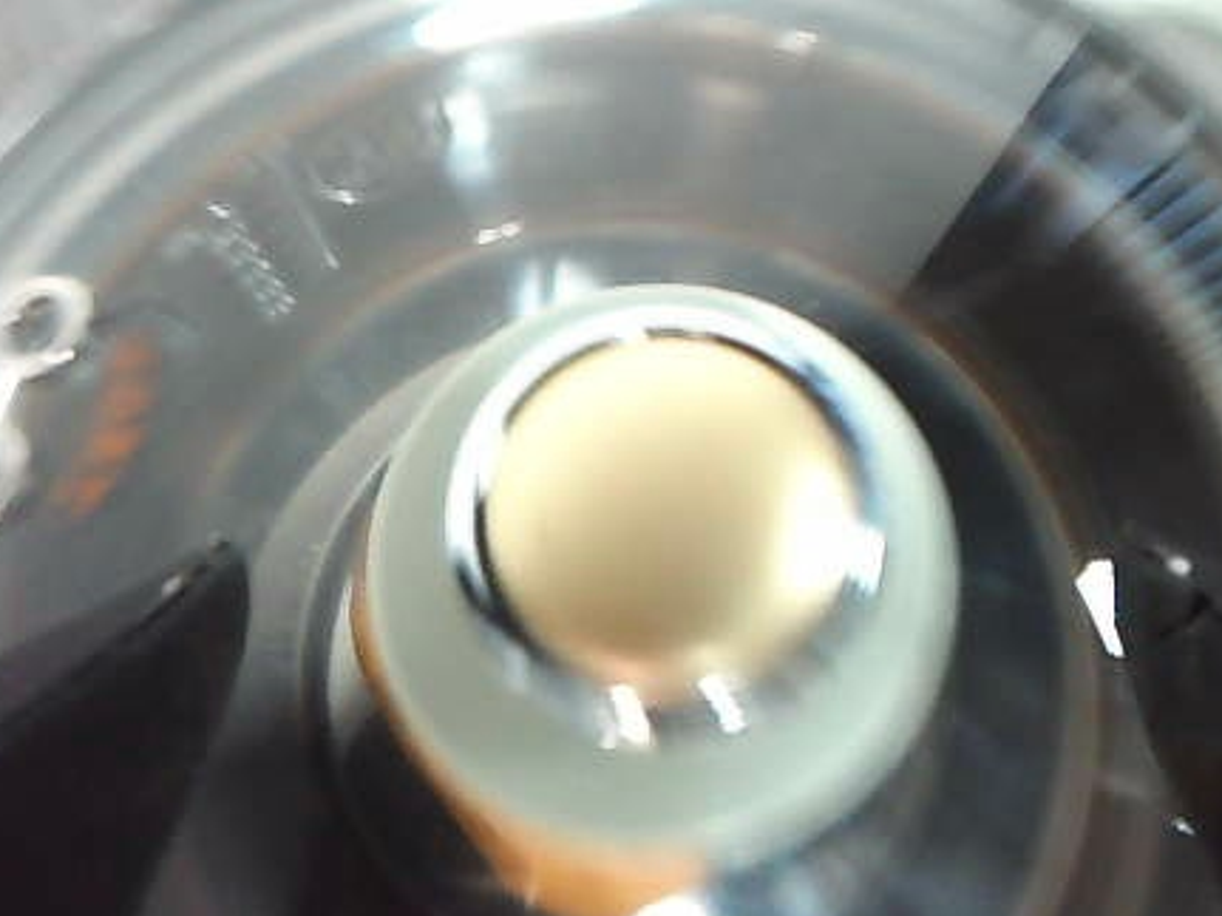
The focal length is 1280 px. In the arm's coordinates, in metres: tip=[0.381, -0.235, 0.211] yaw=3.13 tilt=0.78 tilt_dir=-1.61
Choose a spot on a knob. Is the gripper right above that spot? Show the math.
Knob: at (662, 543)
Where the gripper would land: (680, 579)
Offset right in the image ≈ -0.002 m
Offset up in the image ≈ 0.003 m
Image right, in the arm's axes = (cos(yaw), sin(yaw)) = (cos(3.13), sin(3.13)) = (-1.000, 0.012)
Image up, in the arm's axes = (-sin(yaw), cos(yaw)) = (-0.012, -1.000)
Move = offset right · image right + offset up · image up = -0.002 · (-1.000, 0.012) + 0.003 · (-0.012, -1.000) = (0.002, -0.003) m
New position = tip + move = (0.381, -0.235) + (0.002, -0.003) = (0.383, -0.238) m
Distance to move = √(0.002² + (-0.003)²) = 0.004 m
Lined up (within 0.02 m)? 0.004 < 0.02, so yes
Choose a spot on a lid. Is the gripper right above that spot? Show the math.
Lid: at (605, 60)
Where the gripper would land: (680, 579)
Offset right in the image ≈ -0.011 m
Offset up in the image ≈ 0.106 m
Image right, in the arm's axes = (cos(yaw), sin(yaw)) = (cos(3.13), sin(3.13)) = (-1.000, 0.012)
Image up, in the arm's axes = (-sin(yaw), cos(yaw)) = (-0.012, -1.000)
Move = offset right · image right + offset up · image up = -0.011 · (-1.000, 0.012) + 0.106 · (-0.012, -1.000) = (0.010, -0.106) m
New position = tip + move = (0.381, -0.235) + (0.010, -0.106) = (0.391, -0.341) m
Distance to move = √(0.010² + (-0.106)²) = 0.106 m
Lined up (within 0.02 m)? 0.106 ≥ 0.02, so no
